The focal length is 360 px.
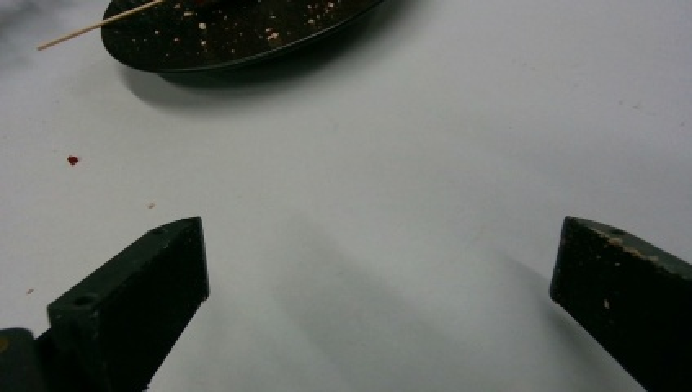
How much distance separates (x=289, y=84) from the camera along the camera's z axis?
185 mm

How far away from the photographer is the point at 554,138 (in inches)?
5.24

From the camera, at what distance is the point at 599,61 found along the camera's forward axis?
151mm

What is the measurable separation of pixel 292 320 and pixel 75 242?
0.353 ft

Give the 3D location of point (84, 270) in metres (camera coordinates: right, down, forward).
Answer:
(-0.105, 0.030, 0.142)

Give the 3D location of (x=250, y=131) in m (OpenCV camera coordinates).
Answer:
(-0.045, -0.031, 0.170)

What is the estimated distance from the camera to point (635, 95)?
137 mm

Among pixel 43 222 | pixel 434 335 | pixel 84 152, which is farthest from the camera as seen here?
pixel 84 152

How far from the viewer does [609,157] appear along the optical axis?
0.124 metres

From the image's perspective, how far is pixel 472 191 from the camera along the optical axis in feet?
0.418

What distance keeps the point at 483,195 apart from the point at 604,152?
0.150ft

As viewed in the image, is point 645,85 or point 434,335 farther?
point 645,85

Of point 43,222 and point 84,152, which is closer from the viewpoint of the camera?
point 43,222

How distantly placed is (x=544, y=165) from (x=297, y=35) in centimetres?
12.5

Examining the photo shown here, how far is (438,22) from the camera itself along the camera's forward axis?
19.0cm

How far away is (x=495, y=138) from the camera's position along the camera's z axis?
13.9cm

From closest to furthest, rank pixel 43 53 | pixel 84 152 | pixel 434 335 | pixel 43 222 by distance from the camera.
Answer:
pixel 434 335, pixel 43 222, pixel 84 152, pixel 43 53

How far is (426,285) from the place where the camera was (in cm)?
11.1

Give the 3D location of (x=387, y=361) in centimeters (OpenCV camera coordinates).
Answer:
(1.2, 4.7, 10.1)

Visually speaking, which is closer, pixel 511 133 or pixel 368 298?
pixel 368 298

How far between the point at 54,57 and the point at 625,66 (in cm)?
35.3

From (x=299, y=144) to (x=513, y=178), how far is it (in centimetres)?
8.8

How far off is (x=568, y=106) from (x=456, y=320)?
98 millimetres
